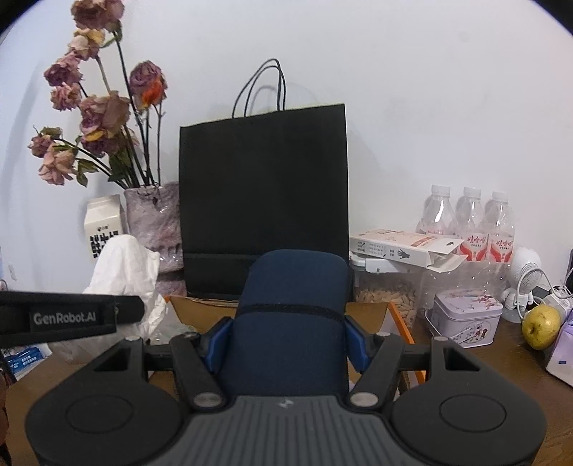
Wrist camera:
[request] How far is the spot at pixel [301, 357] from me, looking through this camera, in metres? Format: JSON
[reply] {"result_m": 0.110}
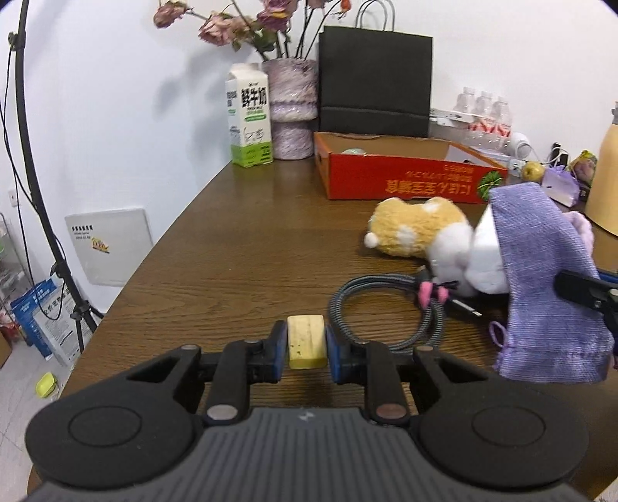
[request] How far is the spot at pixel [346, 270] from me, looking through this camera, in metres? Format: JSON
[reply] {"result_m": 0.277}
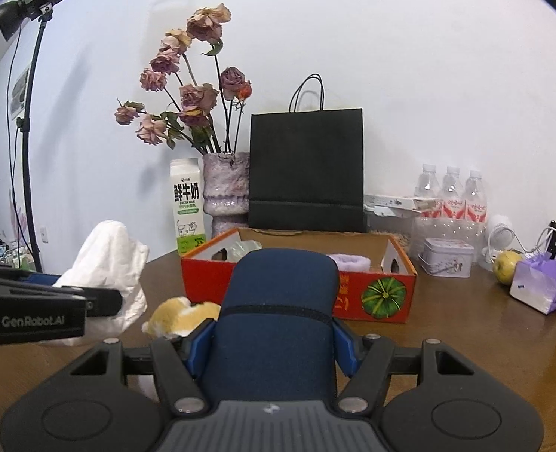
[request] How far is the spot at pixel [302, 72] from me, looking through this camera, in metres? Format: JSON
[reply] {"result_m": 0.641}
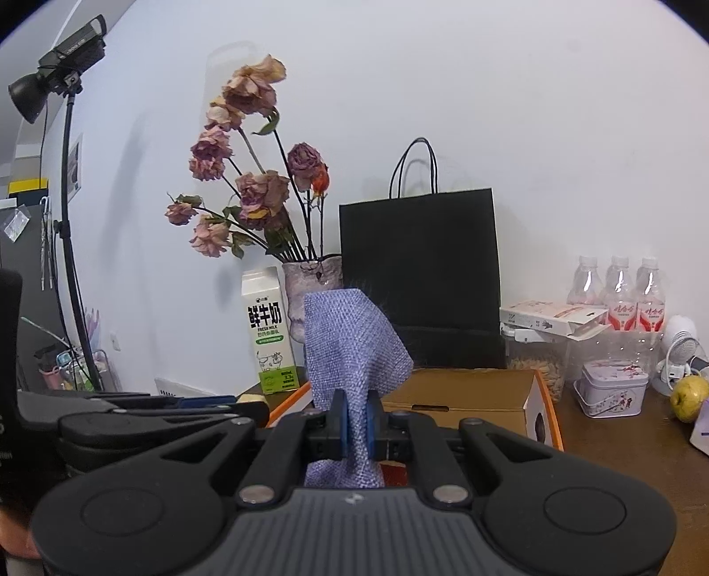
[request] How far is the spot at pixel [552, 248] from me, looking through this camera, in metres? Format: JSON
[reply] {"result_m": 0.477}
